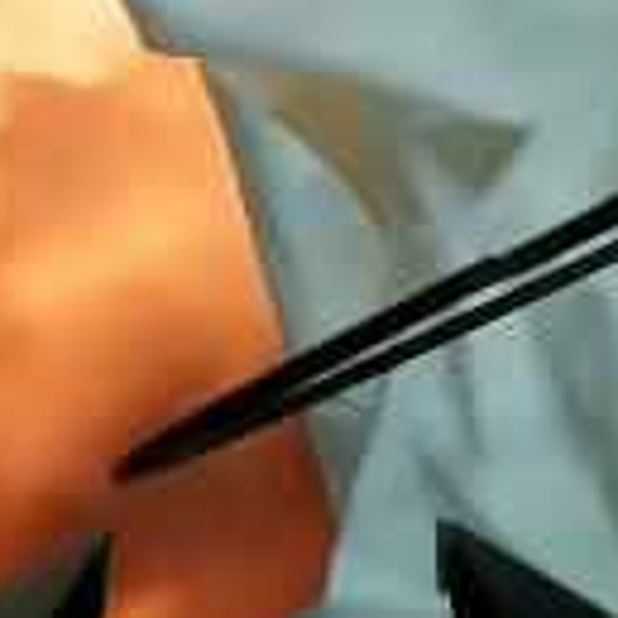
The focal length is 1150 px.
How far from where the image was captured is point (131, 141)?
1.130 ft

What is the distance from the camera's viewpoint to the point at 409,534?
35.0 centimetres

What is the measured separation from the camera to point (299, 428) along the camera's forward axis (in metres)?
0.36

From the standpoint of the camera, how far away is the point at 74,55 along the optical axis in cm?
34.0

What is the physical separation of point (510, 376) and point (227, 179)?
0.11 metres

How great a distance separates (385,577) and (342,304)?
0.09 m

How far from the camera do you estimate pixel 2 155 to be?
332 millimetres

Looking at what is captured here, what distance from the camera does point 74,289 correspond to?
1.107ft

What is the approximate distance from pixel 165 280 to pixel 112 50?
2.72 inches

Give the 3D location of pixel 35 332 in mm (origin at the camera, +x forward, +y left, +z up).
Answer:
(333, 80, -7)

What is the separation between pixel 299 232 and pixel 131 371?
0.07 meters

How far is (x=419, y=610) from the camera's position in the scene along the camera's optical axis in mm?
349

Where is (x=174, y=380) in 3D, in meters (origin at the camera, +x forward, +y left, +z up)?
(0.348, 0.041, -0.022)

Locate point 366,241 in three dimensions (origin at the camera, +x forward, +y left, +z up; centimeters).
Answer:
(36.2, -1.8, 2.1)

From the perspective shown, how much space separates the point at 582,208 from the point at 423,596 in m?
0.14

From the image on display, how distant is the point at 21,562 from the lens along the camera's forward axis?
0.33m

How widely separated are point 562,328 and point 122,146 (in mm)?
151

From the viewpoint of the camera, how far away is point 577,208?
1.258 ft
